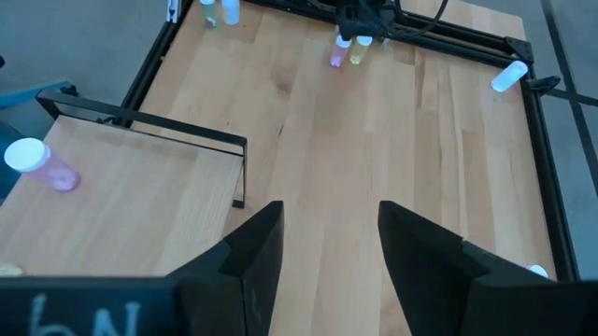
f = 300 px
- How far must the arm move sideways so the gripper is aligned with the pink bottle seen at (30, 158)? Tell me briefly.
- 0.218m to the left or so.
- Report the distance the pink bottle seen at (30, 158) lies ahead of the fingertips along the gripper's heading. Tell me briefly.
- 0.119m in the pointing direction.
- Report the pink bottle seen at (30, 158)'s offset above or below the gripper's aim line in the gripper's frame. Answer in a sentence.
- Move the gripper 0.020m down.
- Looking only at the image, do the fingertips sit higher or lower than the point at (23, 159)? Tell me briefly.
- In the image, the fingertips appear lower than the point at (23, 159).
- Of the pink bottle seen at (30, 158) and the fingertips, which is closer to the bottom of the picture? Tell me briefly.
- The fingertips are nearer the bottom of the picture than the pink bottle seen at (30, 158).
